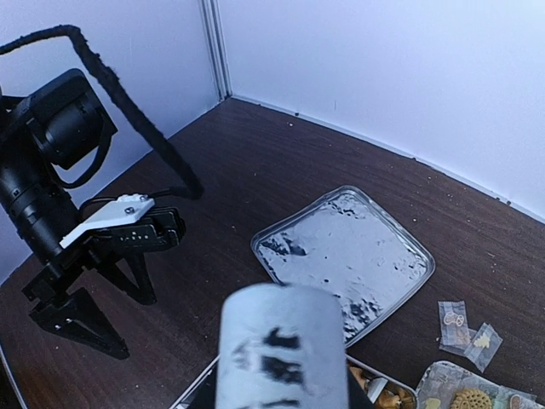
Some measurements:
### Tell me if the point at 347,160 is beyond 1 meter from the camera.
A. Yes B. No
B.

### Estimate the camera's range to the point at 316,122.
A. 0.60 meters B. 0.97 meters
A.

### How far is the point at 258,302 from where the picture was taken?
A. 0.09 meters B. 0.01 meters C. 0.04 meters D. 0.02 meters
A.

